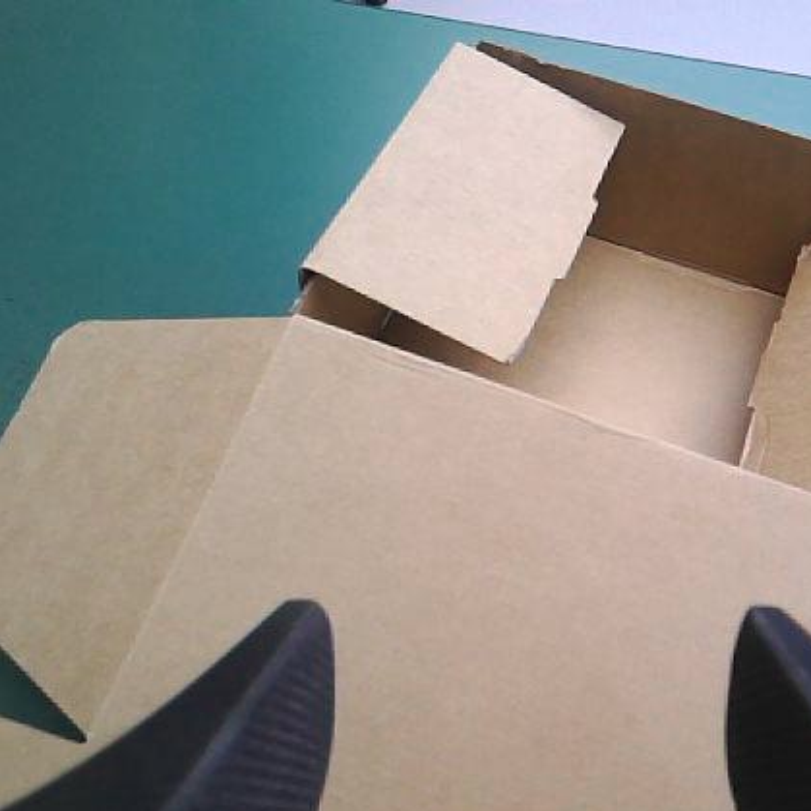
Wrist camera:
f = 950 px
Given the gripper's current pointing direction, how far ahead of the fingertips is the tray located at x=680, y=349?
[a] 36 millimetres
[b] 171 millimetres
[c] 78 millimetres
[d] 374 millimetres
[d] 374 millimetres
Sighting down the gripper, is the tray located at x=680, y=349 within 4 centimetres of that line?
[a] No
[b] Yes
[a] No
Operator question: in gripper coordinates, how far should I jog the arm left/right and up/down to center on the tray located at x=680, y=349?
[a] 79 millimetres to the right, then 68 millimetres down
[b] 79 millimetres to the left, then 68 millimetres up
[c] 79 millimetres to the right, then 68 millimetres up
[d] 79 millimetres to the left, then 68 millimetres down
[a] 79 millimetres to the right, then 68 millimetres down
